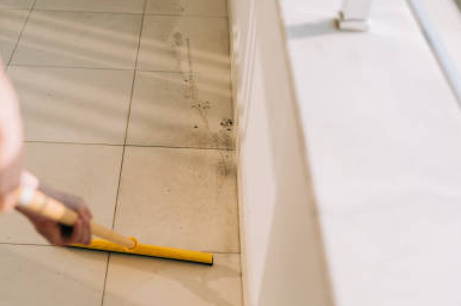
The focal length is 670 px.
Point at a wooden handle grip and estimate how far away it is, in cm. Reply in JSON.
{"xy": [71, 218], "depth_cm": 157.7}
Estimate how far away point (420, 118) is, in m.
1.40
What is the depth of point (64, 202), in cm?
158.2
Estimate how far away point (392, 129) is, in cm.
138.4
